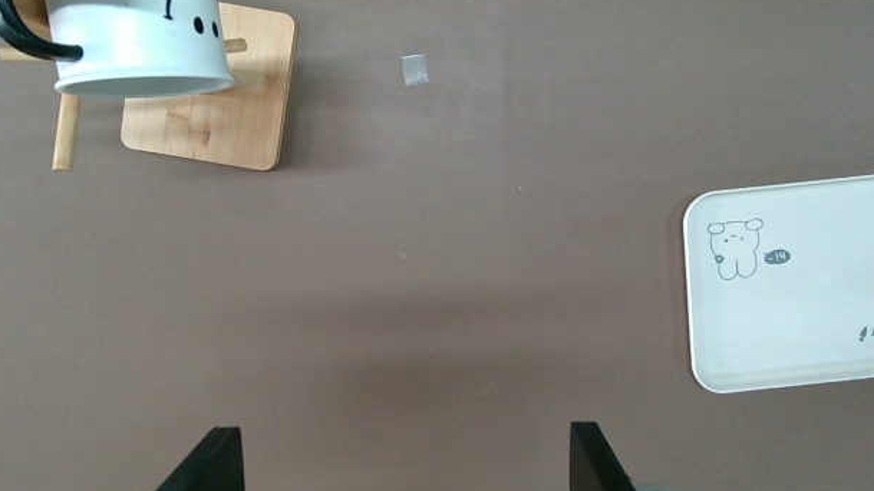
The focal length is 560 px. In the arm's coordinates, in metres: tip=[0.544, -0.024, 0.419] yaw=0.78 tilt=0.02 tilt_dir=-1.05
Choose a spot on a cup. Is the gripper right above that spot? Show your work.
Cup: pixel (132, 19)
Going straight down, the gripper lands at: (438, 241)
Gap right in the image: about -0.147 m
Gap up in the image: about 0.157 m
Image right, in the arm's axes = (cos(yaw), sin(yaw)) = (cos(0.78), sin(0.78)) = (0.711, 0.703)
Image up, in the arm's axes = (-sin(yaw), cos(yaw)) = (-0.703, 0.711)
Move = gap right * image right + gap up * image up = -0.147 * (0.711, 0.703) + 0.157 * (-0.703, 0.711) = (-0.215, 0.008) m
Target = tip + move = (0.544, -0.024) + (-0.215, 0.008) = (0.329, -0.016) m
Length of the move = sqrt((-0.215)^2 + 0.008^2) = 0.215 m
Lined up (within 0.02 m)? 0.215 >= 0.02, so no
